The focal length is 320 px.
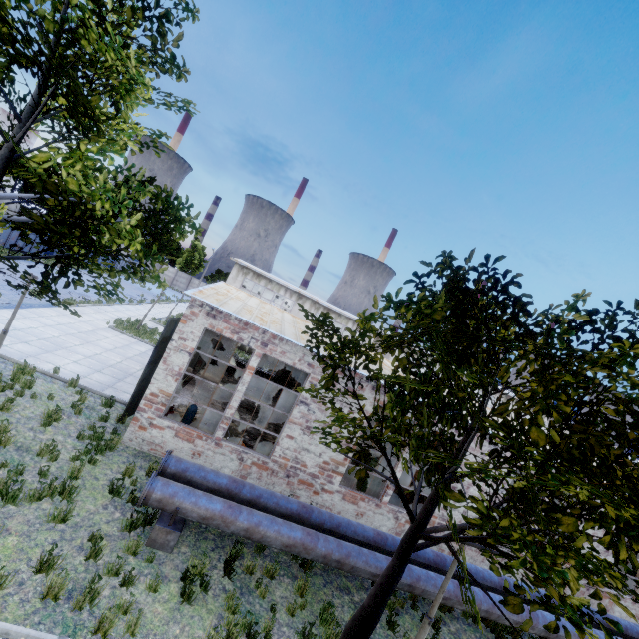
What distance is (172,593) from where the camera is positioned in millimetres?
6148

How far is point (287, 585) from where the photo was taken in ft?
24.8

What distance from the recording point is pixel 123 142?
5.42m

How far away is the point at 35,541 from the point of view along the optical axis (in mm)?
5914

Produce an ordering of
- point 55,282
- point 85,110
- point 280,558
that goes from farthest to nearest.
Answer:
point 280,558
point 55,282
point 85,110

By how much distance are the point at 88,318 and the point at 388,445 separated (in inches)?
827

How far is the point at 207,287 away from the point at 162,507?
756 centimetres

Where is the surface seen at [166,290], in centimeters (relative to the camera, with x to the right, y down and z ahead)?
(-2613, -502, 5447)

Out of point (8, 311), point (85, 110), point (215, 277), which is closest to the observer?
point (85, 110)

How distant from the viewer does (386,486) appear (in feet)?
37.5

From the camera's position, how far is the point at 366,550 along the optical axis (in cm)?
801

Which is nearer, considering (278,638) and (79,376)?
(278,638)

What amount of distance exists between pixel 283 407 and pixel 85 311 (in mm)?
14698

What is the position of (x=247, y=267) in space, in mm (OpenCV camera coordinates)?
(-7176, -5196, 31672)

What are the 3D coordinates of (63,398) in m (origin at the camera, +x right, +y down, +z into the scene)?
(-8.52, 2.64, 10.62)

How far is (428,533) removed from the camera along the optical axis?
5910mm

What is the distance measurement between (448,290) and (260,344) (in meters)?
7.24

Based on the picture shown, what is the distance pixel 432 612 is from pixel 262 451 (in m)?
8.14

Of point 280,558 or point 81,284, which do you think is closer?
point 81,284

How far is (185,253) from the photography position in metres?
63.6

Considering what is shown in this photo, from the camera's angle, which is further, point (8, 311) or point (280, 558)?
point (8, 311)

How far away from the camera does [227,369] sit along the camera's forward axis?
22172mm

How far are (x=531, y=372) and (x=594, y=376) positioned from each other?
961 mm
